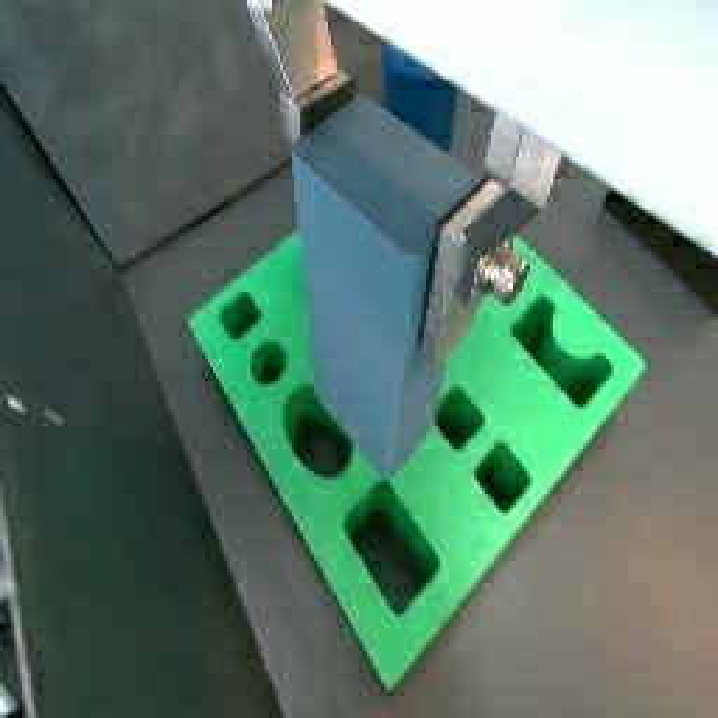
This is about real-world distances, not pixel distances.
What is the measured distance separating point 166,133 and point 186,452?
227 mm

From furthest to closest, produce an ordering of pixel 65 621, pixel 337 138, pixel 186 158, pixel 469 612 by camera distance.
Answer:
pixel 186 158, pixel 469 612, pixel 65 621, pixel 337 138

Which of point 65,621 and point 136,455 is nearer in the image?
point 65,621

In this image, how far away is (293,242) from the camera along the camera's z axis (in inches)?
13.74

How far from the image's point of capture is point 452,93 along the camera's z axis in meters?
0.283

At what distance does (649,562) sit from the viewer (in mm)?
290

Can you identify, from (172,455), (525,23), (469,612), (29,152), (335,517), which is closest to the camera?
(525,23)

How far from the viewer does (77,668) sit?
166 mm

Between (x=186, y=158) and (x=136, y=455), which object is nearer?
(x=136, y=455)

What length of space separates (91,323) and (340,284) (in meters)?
0.249

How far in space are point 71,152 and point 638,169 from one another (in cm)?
44.2

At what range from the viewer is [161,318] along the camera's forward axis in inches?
15.26

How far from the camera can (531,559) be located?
0.968ft

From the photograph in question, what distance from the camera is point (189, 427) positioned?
1.134ft

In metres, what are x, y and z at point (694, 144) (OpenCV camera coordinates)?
(0.045, -0.022, 0.057)

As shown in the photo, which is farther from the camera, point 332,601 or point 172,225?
point 172,225

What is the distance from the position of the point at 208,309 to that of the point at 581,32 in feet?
0.980

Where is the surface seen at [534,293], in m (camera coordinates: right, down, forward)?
(0.134, -0.038, 0.319)

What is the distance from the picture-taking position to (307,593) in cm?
29.4

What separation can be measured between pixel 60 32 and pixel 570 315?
0.441 meters

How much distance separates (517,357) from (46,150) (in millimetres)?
406

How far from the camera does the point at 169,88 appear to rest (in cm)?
39.9

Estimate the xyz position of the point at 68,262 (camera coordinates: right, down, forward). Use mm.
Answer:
(-214, -57, 330)
